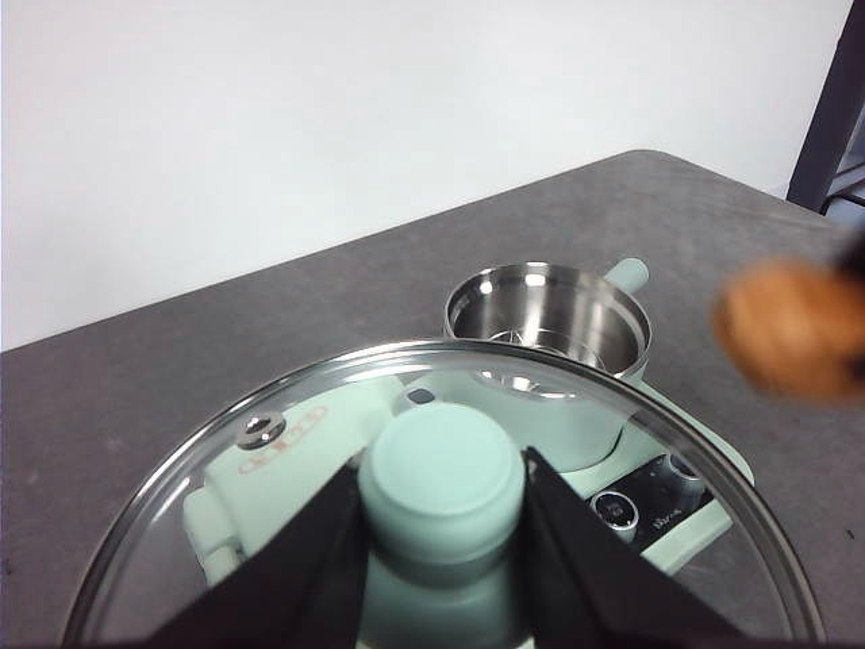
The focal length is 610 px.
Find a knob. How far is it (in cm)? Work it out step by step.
Pixel: (616, 510)
Edges: (598, 492), (636, 529)
Size in the image = √((636 - 598)² + (529 - 492)²) = 53 px
True size ≈ 3.4 cm
Depth = focal length × true size / size in the image = 610 × 3.4 / 53 = 39.1 cm
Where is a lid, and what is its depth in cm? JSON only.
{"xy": [425, 413], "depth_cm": 12.0}
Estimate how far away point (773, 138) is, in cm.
139.5
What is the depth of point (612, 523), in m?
0.389
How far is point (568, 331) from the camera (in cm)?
53.7
